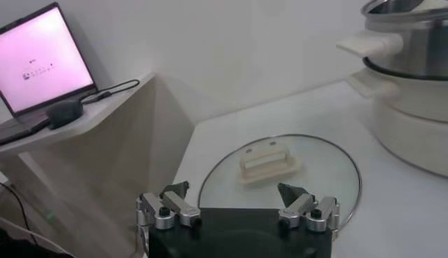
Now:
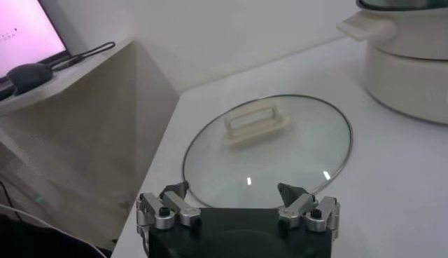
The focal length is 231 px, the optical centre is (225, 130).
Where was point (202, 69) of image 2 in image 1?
[217, 103]
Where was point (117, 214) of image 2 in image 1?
[125, 237]
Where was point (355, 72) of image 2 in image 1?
[364, 115]
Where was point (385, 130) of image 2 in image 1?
[393, 178]
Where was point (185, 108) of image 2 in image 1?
[200, 140]
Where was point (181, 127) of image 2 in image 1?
[196, 160]
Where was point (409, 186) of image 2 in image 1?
[417, 240]
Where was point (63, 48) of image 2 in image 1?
[90, 82]
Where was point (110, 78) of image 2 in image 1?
[131, 108]
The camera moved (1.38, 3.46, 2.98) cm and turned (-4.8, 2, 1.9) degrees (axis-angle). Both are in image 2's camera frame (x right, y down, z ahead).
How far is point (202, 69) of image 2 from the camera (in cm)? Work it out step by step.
In image 1: (217, 103)
Lens distortion: small
With the camera's turn undone = (217, 103) rotated by (4.8, -2, -1.9) degrees = (208, 83)
Parallax in y = 83 - 69 = 14 px
Pixels from centre = 83 - 130 = -47 px
Depth = (focal length * move down - pixels from centre * move ahead) / parallax = (231 * 3.46 - (-47) * 2.98) / 14 = (799.26 - (-140.06)) / 14 = 939.32 / 14 = 67.1 cm
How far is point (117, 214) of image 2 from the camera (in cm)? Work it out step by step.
In image 1: (125, 237)
Lens distortion: small
With the camera's turn undone = (125, 237) rotated by (4.8, -2, -1.9) degrees = (122, 219)
Parallax in x = 122 - 117 = 5 px, too small to triangulate
Depth ≈ 105.7 cm
